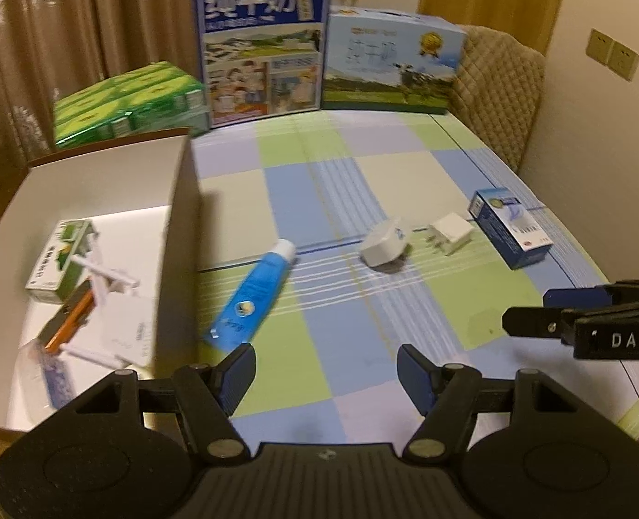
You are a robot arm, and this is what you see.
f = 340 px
1. Please tell me the depth of pixel x=224, y=199 as seen from the camera. Measure in m. Digits only.
0.458
2. Given pixel x=190, y=311 and pixel x=57, y=88, return the one closer to the camera.
pixel x=190, y=311
3. please estimate depth for pixel x=184, y=210
Measure in m. Digits only.
0.325
